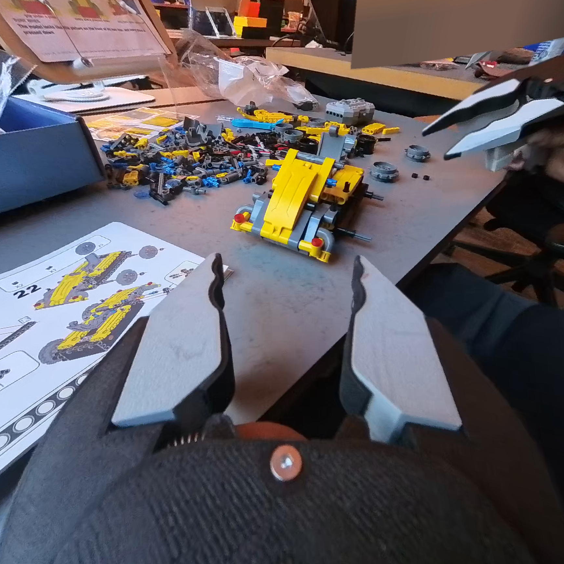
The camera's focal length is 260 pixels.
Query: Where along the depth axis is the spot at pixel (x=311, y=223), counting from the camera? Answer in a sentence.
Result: It's about 20.0 cm away.
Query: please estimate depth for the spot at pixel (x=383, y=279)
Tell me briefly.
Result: Estimated at 10.8 cm.
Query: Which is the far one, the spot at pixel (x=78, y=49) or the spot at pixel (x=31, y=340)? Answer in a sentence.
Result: The spot at pixel (x=78, y=49) is further.
